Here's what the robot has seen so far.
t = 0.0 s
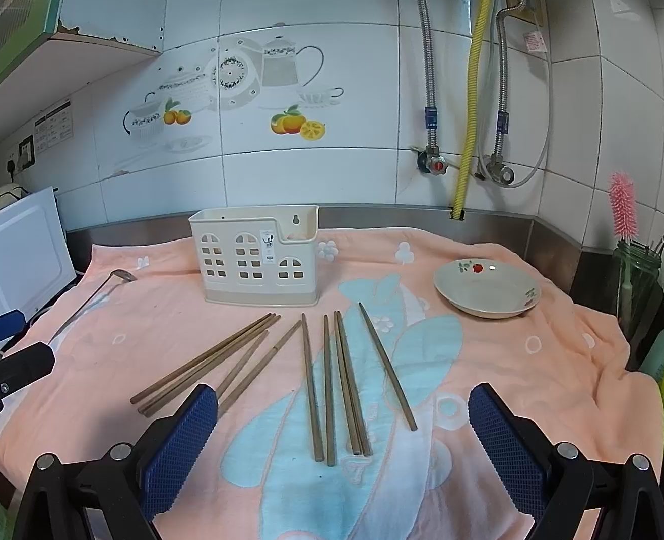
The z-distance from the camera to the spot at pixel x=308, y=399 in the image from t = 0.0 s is 30.7 centimeters.
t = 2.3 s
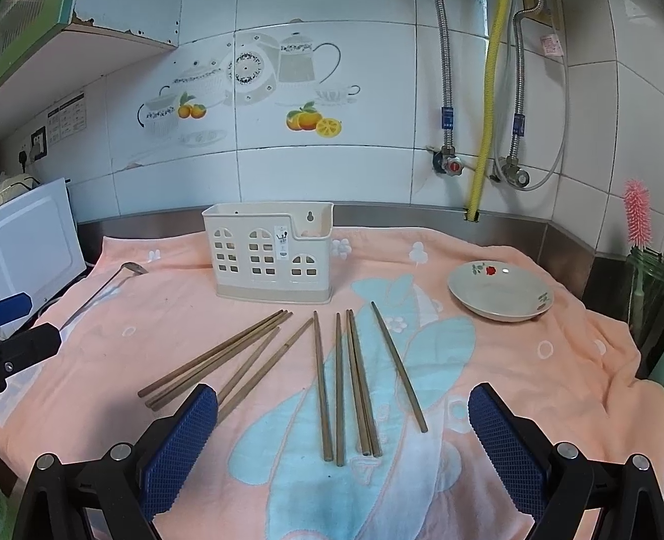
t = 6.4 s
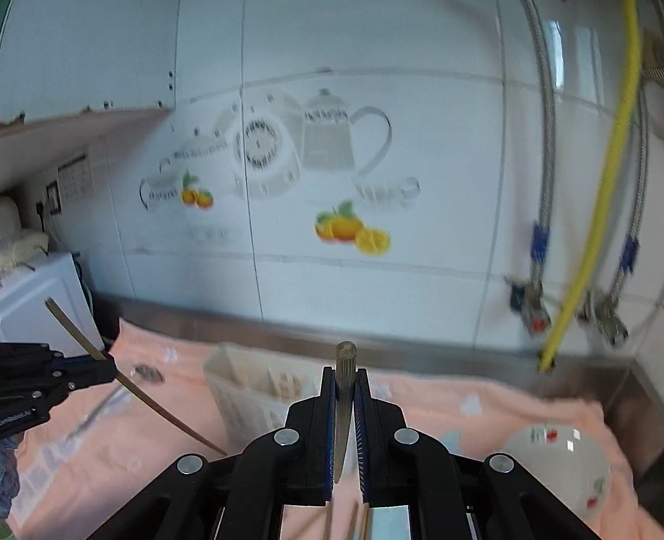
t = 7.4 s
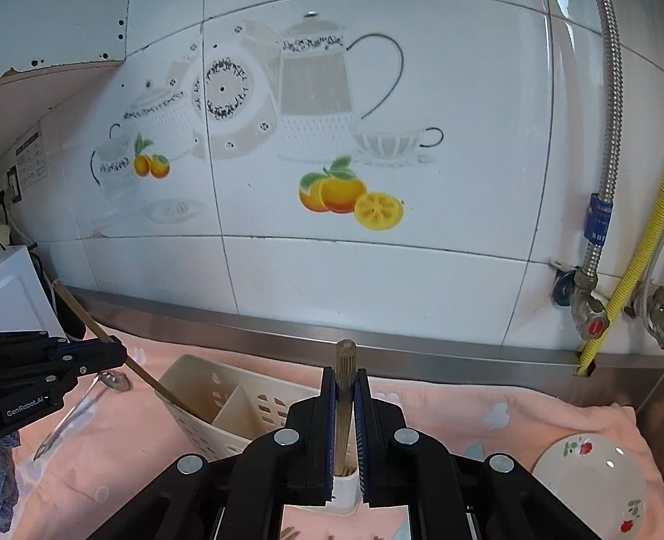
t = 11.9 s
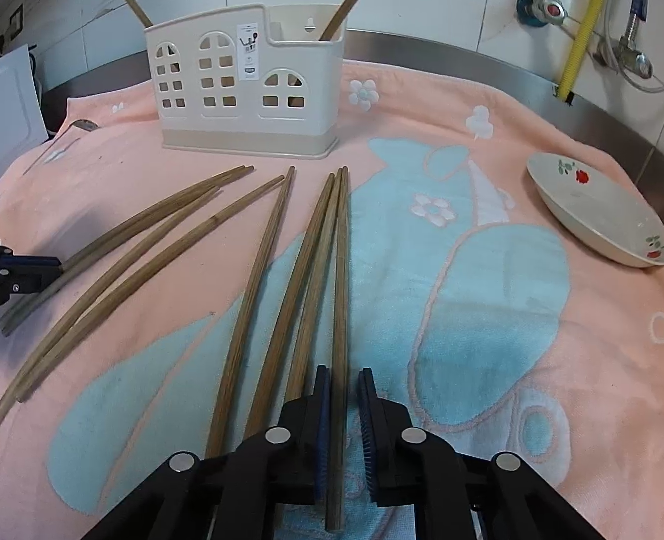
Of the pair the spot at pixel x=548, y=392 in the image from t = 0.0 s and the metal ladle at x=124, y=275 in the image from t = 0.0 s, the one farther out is the metal ladle at x=124, y=275 in the image from t = 0.0 s.
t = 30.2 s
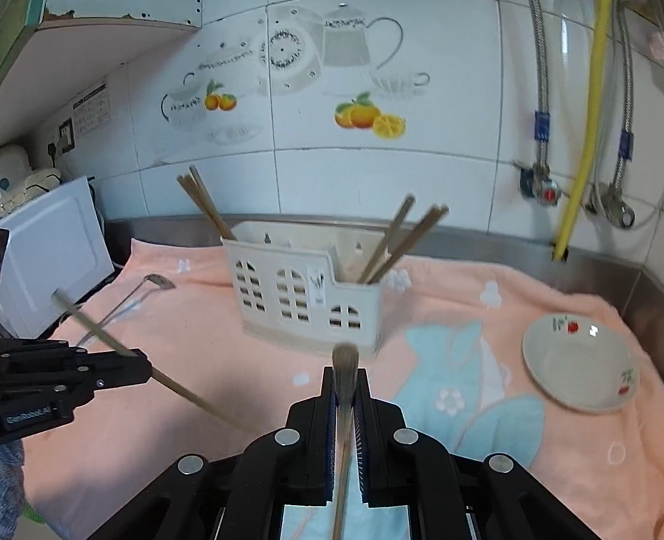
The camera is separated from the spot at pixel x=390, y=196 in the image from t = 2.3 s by 56.8 centimeters.
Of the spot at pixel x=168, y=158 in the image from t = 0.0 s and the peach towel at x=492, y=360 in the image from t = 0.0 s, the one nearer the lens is the peach towel at x=492, y=360 in the image from t = 0.0 s.
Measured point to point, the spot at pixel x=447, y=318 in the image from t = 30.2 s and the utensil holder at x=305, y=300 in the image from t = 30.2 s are 21.8 centimeters apart.
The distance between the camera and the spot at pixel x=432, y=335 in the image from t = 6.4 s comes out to 41.9 centimeters.
